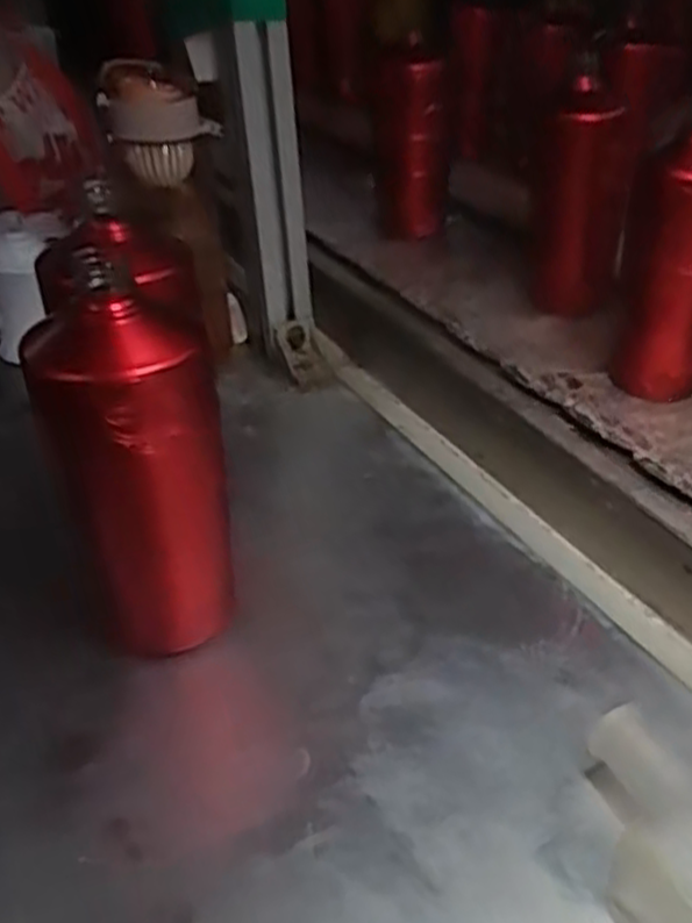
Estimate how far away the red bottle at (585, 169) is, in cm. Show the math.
Opposite edges: (582, 52), (574, 318)
True size ≈ 23.3 cm
Apparent size = √((582 - 574)² + (318 - 52)²) = 266 px
Focal length ≈ 870 px
Distance = focal length × true size / apparent size = 870 × 23.3 / 266 = 76.2 cm
